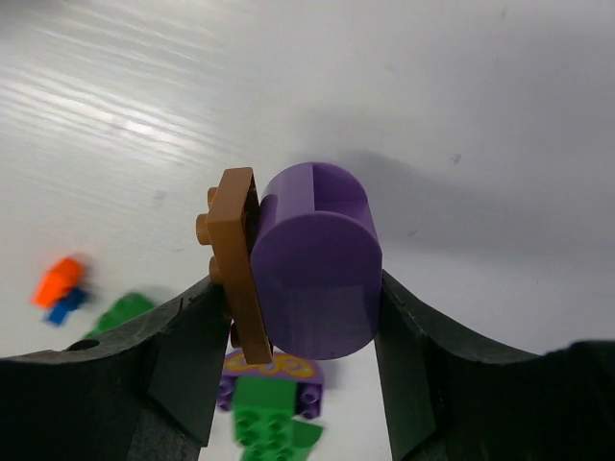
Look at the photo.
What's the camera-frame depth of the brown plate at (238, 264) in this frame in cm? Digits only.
10.9

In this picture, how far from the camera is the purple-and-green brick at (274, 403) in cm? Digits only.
19.2

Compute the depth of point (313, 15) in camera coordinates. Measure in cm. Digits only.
13.8

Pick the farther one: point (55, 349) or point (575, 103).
point (55, 349)

